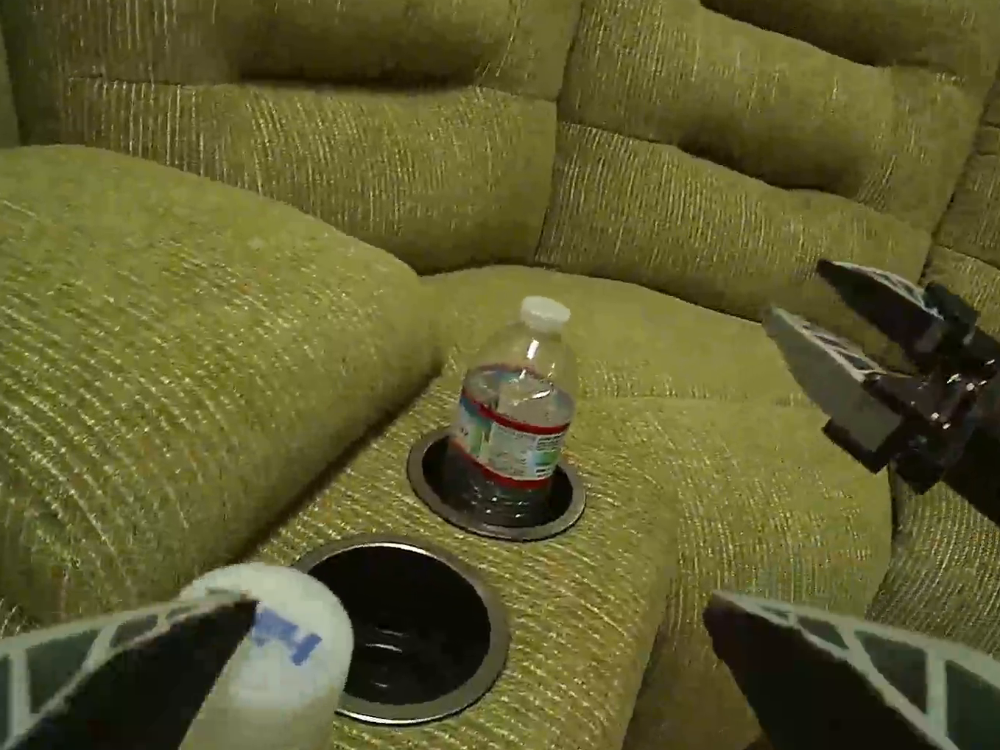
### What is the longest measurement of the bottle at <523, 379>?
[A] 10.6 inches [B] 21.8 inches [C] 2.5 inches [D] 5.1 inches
D

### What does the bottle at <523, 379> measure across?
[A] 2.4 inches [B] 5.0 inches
A

